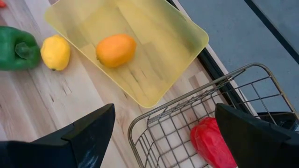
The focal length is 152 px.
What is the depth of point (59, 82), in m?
0.303
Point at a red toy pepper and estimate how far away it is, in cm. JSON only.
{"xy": [212, 139], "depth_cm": 23.9}
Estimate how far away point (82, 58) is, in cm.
32.0
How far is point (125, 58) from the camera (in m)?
0.290
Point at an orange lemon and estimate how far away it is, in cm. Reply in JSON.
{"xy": [115, 49], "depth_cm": 27.6}
